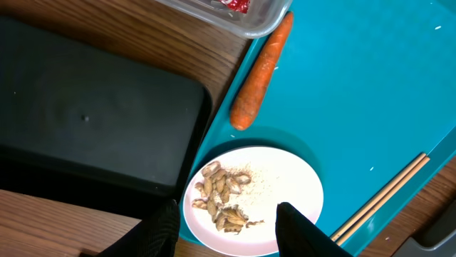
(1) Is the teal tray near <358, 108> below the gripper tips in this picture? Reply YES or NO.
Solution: NO.
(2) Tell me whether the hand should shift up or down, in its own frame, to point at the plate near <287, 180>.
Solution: For pointing at the plate near <287, 180>, the required vertical shift in the end effector's frame is down.
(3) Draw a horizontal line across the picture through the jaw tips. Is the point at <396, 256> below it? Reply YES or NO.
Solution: YES.
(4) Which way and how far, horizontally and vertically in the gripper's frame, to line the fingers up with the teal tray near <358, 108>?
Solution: Move 158 millimeters to the right and 28 millimeters down.
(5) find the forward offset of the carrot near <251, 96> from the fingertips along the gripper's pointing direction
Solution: 162 millimeters or so.
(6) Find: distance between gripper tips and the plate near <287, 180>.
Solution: It measures 228 millimeters.
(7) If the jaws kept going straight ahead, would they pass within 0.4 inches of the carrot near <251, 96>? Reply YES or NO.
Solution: NO
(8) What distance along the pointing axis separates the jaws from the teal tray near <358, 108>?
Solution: Approx. 191 millimeters.
